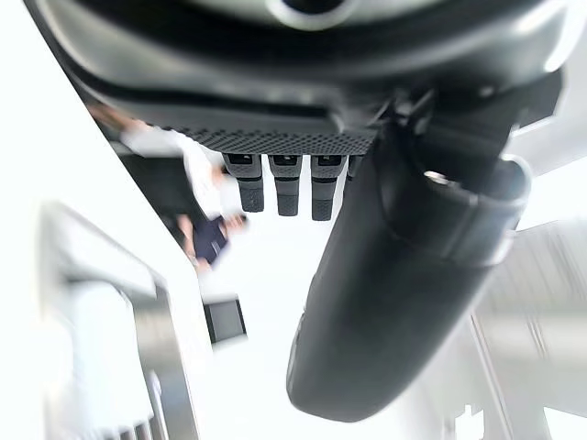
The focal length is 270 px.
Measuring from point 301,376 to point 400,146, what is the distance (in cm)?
7.3

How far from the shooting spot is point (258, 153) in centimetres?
8.6

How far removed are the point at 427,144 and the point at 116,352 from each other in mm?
302

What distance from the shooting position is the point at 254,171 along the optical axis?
4.96 inches

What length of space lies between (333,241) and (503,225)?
0.117 ft

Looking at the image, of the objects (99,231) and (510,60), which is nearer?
(510,60)

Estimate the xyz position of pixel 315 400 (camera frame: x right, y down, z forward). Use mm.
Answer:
(3, 53, 86)

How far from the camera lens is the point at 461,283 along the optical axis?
56mm

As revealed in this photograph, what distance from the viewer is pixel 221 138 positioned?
7.2 centimetres

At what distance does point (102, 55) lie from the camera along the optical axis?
4.6 cm

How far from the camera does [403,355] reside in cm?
6.8

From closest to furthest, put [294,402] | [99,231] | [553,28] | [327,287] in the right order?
[553,28]
[327,287]
[294,402]
[99,231]

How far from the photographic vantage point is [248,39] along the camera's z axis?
0.043 metres

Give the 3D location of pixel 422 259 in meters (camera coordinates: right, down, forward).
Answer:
(0.023, 0.006, 0.054)

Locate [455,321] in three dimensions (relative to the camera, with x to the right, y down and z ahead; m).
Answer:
(0.034, 0.020, 0.062)

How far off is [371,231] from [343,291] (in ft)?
0.057

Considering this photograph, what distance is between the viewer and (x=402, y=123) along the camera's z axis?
0.177 ft

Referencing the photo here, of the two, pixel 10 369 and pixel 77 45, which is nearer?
pixel 77 45

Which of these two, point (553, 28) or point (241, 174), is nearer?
point (553, 28)

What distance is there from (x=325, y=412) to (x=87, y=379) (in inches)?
7.84

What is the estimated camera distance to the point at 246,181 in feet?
0.455

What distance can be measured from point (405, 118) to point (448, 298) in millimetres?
38

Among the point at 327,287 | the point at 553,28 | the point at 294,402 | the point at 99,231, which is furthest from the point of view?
the point at 99,231
